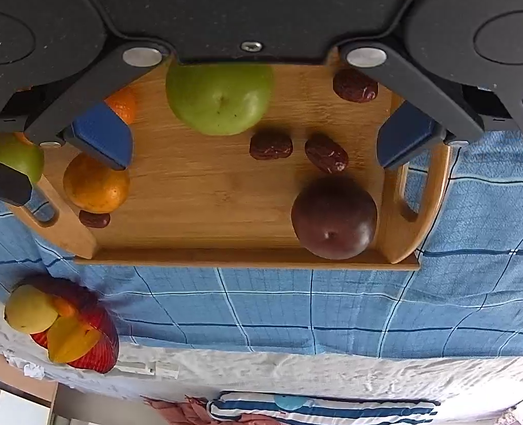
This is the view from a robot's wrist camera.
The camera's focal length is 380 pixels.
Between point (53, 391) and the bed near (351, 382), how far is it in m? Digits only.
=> 1.459
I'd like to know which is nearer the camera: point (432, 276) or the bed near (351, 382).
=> point (432, 276)
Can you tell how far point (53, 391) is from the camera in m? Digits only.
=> 1.491
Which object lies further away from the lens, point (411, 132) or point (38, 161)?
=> point (38, 161)
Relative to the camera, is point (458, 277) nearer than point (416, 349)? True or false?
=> true
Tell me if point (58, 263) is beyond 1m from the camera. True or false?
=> false
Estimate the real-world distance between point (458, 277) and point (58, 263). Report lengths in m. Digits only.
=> 0.501
